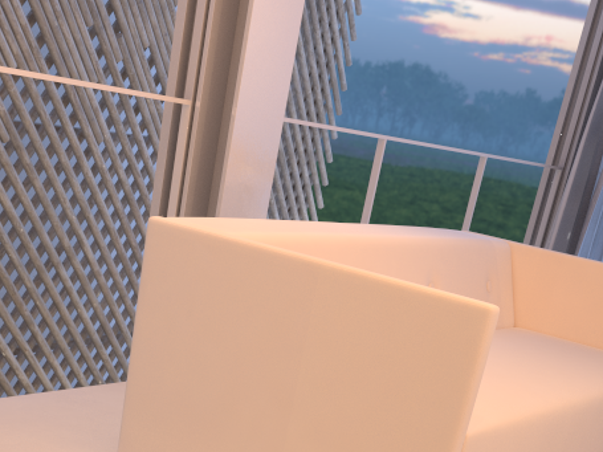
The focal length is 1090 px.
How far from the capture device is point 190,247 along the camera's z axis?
58.0 inches

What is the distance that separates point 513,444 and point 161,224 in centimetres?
54

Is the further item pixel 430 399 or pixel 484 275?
pixel 484 275

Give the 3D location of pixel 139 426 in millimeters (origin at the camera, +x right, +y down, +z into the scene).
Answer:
(-221, 260, 1516)

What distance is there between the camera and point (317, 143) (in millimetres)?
6031

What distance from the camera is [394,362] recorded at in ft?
4.30

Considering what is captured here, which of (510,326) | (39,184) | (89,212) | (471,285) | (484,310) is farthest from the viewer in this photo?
(89,212)

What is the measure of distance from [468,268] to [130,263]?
9.50 ft

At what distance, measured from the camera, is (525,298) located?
7.35 ft

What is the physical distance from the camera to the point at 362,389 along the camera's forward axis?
133cm

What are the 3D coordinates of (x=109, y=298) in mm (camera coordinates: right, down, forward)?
(-774, 274, 4591)

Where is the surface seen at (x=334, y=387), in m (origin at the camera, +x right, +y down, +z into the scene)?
(0.04, 0.19, 1.35)

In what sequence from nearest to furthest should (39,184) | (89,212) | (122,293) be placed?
(39,184), (89,212), (122,293)

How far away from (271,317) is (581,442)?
1.87 feet

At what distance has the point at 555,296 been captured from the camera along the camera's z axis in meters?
2.21

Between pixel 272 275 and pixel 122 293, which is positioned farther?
pixel 122 293

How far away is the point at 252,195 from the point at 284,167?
3.61 metres

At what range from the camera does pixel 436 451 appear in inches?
50.3

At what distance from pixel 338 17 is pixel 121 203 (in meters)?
1.95

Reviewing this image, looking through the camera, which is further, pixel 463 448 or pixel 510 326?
pixel 510 326

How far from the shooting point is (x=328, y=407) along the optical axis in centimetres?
136

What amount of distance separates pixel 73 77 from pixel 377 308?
3.05m

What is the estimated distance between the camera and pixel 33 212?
408cm
